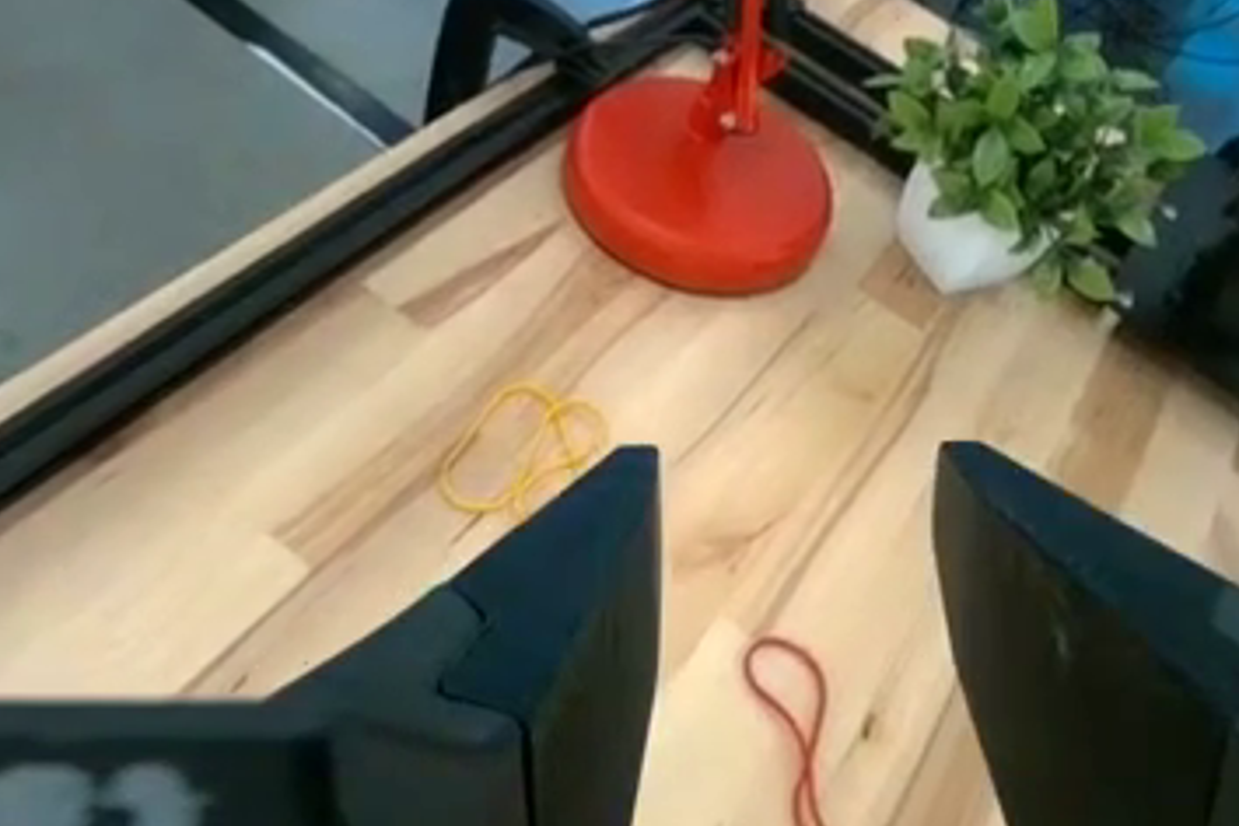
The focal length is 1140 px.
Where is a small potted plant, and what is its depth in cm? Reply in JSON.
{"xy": [1030, 138], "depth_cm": 54.0}
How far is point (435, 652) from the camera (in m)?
0.07
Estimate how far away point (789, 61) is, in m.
0.73
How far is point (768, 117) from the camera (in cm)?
65.3
